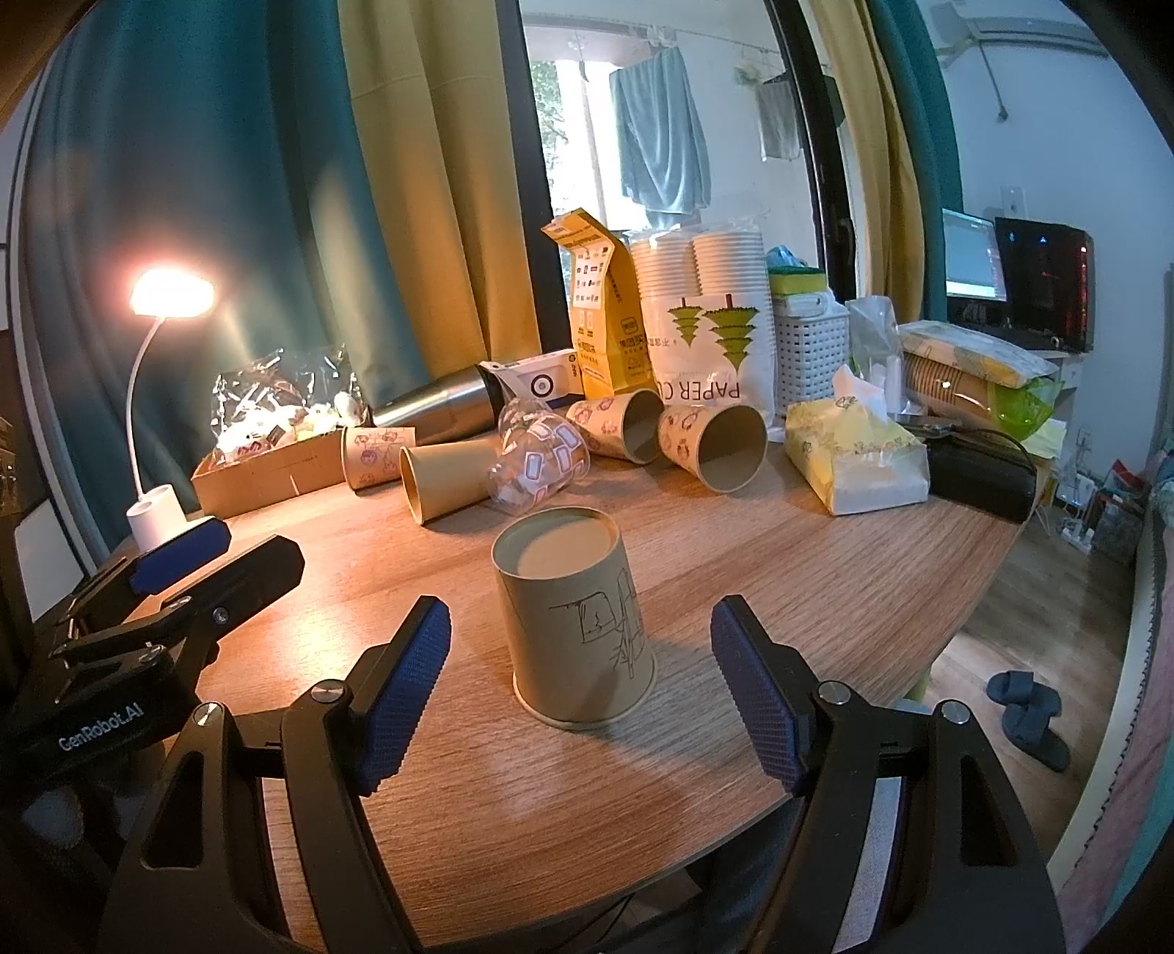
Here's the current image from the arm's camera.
[INFO] the brown paper cup located at column 580, row 650_width (centimetres): 5.5
[INFO] the yellow box located at column 609, row 339 z-depth (centimetres): 49.9
[INFO] the brown paper cup located at column 580, row 650 depth (from camera) (centimetres): 17.0
